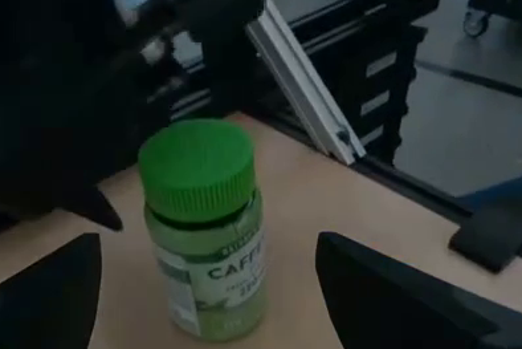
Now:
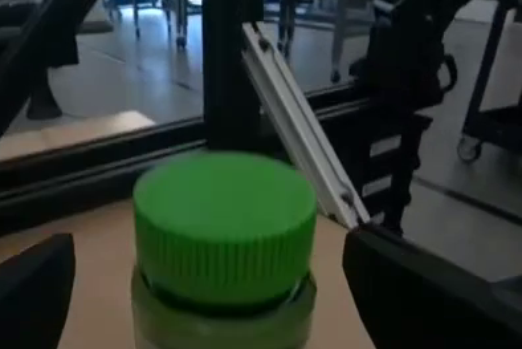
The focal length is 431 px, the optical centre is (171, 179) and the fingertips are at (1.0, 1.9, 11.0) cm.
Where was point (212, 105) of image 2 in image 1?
[211, 54]
